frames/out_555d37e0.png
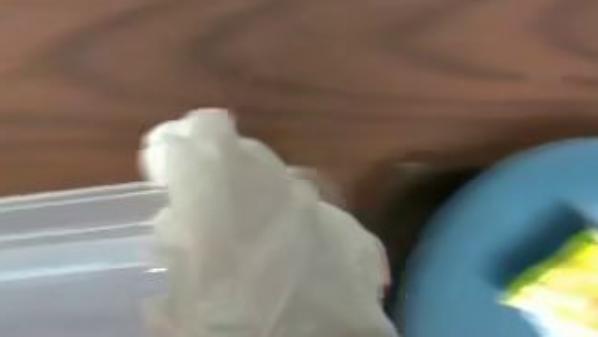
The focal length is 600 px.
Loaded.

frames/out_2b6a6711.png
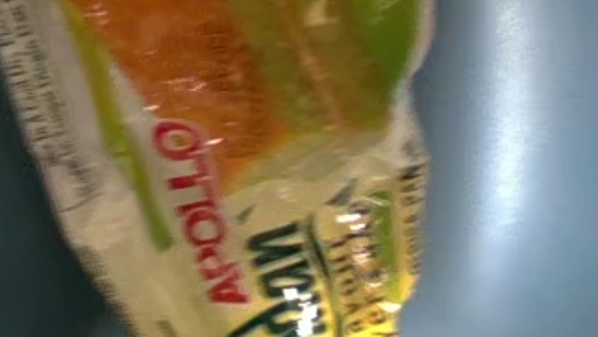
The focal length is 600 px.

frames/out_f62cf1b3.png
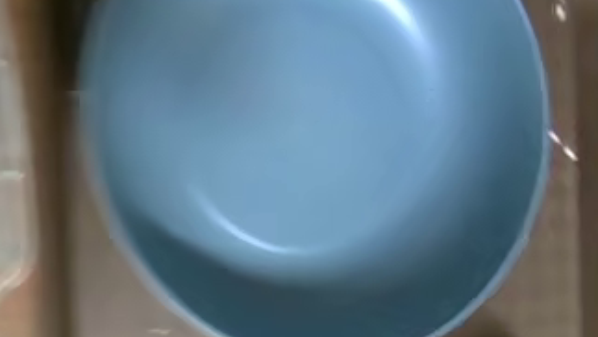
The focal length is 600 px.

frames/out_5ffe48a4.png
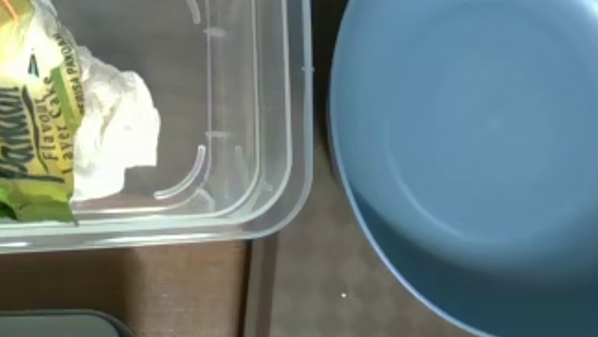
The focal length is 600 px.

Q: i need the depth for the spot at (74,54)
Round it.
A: 8 inches
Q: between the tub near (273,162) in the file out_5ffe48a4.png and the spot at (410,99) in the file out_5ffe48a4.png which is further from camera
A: the spot at (410,99) in the file out_5ffe48a4.png
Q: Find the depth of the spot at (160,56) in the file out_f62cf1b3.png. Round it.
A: 10 inches
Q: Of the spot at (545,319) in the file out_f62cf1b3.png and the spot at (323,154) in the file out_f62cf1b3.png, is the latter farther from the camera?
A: no
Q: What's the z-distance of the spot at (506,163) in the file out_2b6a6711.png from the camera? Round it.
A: 5 inches
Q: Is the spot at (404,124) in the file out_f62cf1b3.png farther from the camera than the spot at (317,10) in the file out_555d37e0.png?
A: no
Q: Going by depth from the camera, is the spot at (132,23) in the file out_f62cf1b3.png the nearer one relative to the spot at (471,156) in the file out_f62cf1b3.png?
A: yes
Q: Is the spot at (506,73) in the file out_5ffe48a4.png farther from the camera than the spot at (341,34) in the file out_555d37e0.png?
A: no
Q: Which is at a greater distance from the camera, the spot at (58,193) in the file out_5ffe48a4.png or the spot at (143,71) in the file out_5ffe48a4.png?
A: the spot at (143,71) in the file out_5ffe48a4.png
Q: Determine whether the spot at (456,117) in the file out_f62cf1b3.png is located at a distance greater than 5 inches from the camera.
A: yes
